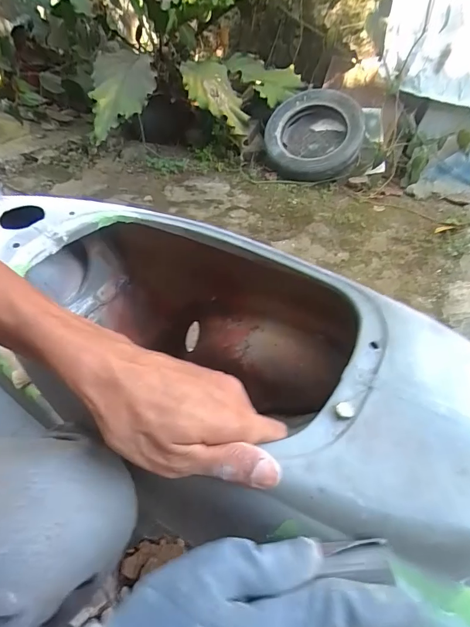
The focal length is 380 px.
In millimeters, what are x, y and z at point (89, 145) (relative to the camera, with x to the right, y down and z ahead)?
(-590, -685, 1557)

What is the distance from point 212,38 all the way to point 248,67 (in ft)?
0.966

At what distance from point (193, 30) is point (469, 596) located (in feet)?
6.509

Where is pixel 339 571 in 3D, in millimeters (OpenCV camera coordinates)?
(62, 154, 229)

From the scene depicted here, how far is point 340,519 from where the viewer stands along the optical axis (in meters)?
0.241

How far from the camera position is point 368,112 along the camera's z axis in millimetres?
1540

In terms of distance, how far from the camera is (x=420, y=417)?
0.278 meters

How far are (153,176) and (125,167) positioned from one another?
0.407 feet

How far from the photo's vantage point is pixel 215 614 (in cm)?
20.9

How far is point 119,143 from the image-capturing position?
1.694m

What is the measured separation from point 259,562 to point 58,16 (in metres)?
2.018

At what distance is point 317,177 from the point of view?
58.35 inches

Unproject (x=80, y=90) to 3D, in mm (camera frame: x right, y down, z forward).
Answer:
(-664, -959, 1648)

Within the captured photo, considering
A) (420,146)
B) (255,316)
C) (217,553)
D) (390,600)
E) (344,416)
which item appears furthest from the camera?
(420,146)

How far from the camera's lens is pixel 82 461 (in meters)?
0.287

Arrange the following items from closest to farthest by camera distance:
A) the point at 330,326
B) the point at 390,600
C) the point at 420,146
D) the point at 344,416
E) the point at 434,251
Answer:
the point at 390,600, the point at 344,416, the point at 330,326, the point at 434,251, the point at 420,146

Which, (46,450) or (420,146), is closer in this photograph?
(46,450)

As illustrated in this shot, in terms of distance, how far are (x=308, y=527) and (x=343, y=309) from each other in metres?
0.245

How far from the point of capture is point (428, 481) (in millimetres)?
246

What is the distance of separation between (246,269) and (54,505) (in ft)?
1.072

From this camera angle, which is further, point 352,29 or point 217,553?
point 352,29

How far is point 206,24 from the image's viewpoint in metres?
1.580

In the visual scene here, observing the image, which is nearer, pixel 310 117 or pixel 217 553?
pixel 217 553
